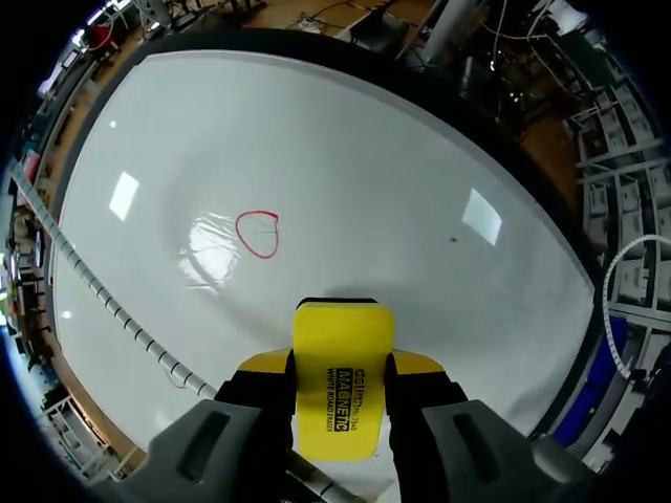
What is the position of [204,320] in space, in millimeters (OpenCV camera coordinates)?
(-106, 49, 144)

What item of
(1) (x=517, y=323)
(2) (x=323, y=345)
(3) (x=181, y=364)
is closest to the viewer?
(2) (x=323, y=345)

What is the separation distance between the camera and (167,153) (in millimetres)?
139

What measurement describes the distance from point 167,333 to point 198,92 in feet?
0.762

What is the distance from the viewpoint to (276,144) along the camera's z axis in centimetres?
14.6

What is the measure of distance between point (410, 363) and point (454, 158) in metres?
0.160

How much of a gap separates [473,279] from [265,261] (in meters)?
0.162

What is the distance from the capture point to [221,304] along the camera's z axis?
145 millimetres

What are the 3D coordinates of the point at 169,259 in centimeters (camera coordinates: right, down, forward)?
(-14.1, 0.2, 14.1)

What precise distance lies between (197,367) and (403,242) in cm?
19.8

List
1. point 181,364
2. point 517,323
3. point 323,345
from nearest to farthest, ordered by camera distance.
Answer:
1. point 323,345
2. point 181,364
3. point 517,323

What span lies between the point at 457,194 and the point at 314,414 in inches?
7.10

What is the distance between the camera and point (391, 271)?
0.153 metres

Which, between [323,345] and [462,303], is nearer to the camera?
[323,345]

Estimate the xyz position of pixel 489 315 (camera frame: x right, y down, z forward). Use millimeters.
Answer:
(132, 53, 160)

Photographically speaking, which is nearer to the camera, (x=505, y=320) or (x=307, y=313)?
(x=307, y=313)

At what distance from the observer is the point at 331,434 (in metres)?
0.088

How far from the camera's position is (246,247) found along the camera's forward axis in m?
0.146

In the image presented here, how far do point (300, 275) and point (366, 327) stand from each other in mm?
69

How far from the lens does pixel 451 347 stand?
0.157 m

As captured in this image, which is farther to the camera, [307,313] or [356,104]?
[356,104]

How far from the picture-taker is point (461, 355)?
0.520ft

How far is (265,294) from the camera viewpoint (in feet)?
0.483
